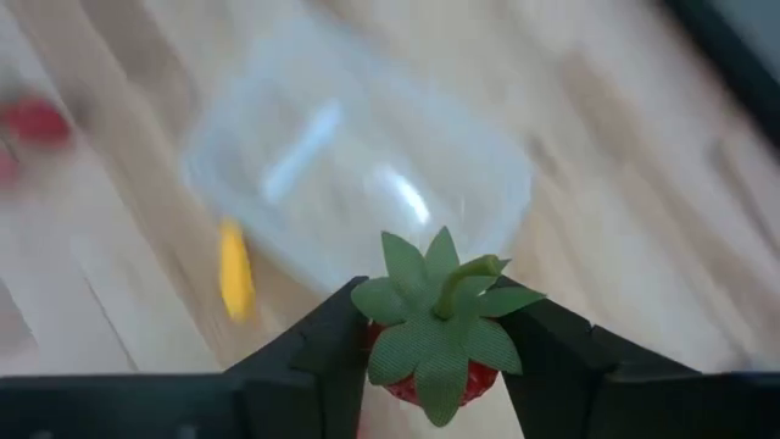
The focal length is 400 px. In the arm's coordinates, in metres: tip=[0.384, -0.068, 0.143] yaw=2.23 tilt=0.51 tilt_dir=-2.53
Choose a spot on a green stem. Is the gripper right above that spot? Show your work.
Green stem: at (485, 266)
Spot straight below the gripper: (429, 289)
Offset right in the picture ≈ 0.009 m
Offset up in the picture ≈ 0.005 m
Picture right, in the arm's axes = (cos(yaw), sin(yaw)) = (cos(2.23), sin(2.23)) = (-0.612, 0.790)
Picture up, in the arm's axes = (-sin(yaw), cos(yaw)) = (-0.790, -0.612)
Move = offset right × picture right + offset up × picture up = 0.009 × (-0.612, 0.790) + 0.005 × (-0.790, -0.612) = (-0.009, 0.004) m
New position = tip + move = (0.384, -0.068) + (-0.009, 0.004) = (0.375, -0.064) m
Distance to move = √((-0.009)² + 0.004²) = 0.010 m
Lined up (within 0.02 m)? 0.010 < 0.02, so yes
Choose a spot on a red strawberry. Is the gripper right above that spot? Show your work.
Red strawberry: at (31, 117)
Spot straight below the gripper: (429, 289)
Offset right in the picture ≈ -0.233 m
Offset up in the picture ≈ 0.102 m
Picture right, in the arm's axes = (cos(yaw), sin(yaw)) = (cos(2.23), sin(2.23)) = (-0.612, 0.790)
Picture up, in the arm's axes = (-sin(yaw), cos(yaw)) = (-0.790, -0.612)
Move = offset right × picture right + offset up × picture up = -0.233 × (-0.612, 0.790) + 0.102 × (-0.790, -0.612) = (0.062, -0.246) m
New position = tip + move = (0.384, -0.068) + (0.062, -0.246) = (0.446, -0.314) m
Distance to move = √(0.062² + (-0.246)²) = 0.254 m
Lined up (within 0.02 m)? 0.254 ≥ 0.02, so no
